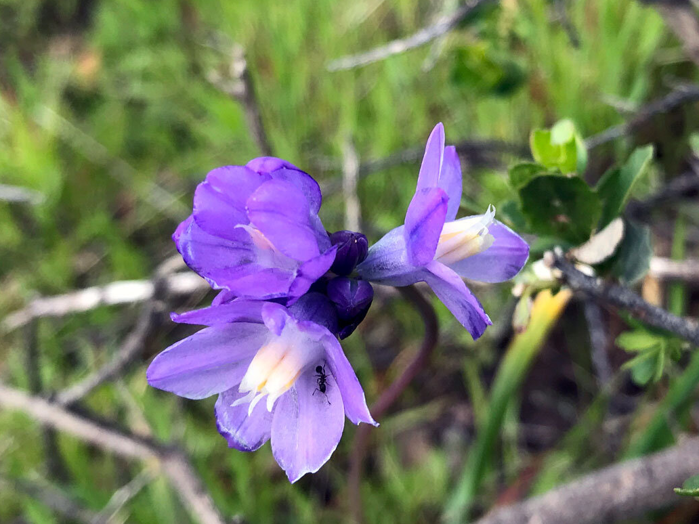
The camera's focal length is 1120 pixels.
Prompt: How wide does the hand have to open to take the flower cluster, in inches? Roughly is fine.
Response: 2 in

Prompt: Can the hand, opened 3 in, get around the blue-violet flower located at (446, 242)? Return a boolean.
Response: true

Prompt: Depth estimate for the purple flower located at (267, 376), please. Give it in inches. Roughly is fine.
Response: 6 in

